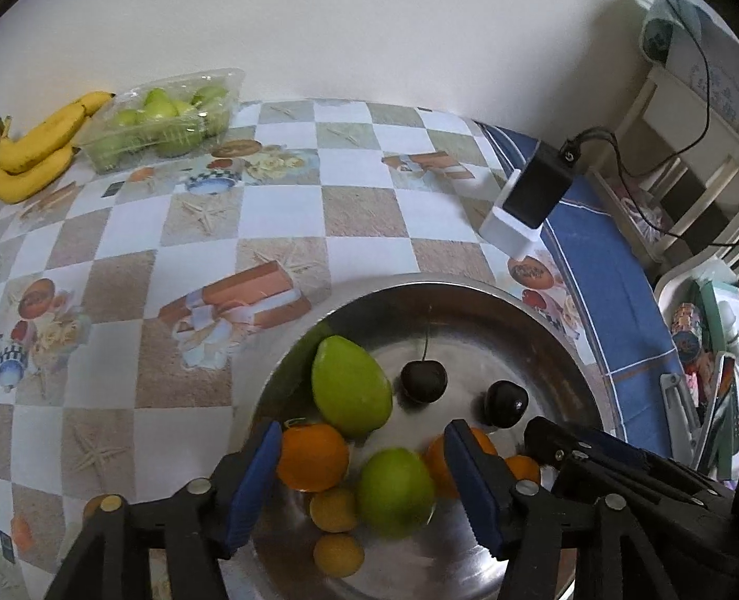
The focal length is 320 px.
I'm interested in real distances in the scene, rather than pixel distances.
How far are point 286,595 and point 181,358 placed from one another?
146 millimetres

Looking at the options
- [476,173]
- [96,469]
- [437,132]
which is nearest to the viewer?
[96,469]

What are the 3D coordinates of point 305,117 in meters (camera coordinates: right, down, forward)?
(-0.072, -0.216, 0.329)

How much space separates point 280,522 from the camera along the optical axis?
127 mm

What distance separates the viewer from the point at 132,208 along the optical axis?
0.729 ft

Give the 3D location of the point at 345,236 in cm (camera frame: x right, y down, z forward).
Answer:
(-1.8, -4.9, 24.2)

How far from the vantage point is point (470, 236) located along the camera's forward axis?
271mm

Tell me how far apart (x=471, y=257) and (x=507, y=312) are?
71 mm

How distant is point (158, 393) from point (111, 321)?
0.228 ft

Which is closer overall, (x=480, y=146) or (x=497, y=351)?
(x=497, y=351)

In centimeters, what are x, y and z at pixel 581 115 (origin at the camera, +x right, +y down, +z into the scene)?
(36.7, -33.5, 40.2)

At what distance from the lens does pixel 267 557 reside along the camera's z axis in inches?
4.09

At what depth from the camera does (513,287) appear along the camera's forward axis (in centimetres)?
25.0

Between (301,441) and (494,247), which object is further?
(494,247)

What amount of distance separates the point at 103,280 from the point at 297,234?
0.160 metres

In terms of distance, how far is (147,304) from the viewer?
0.183 metres

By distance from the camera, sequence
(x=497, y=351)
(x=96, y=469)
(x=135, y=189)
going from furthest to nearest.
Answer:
1. (x=135, y=189)
2. (x=497, y=351)
3. (x=96, y=469)

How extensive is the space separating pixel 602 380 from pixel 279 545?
27.1cm

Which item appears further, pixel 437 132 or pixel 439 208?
pixel 437 132

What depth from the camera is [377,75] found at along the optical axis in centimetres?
34.9

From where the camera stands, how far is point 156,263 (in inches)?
7.88

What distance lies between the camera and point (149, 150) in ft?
0.887

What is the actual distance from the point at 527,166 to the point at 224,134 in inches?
11.97
